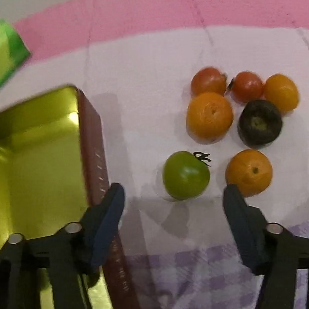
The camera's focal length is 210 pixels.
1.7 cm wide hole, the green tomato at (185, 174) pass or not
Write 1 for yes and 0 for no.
0

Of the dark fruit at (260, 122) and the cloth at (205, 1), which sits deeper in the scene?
the cloth

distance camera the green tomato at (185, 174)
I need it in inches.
about 6 in

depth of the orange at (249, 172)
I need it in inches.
about 6 in

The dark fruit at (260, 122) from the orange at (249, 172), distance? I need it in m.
about 0.05 m

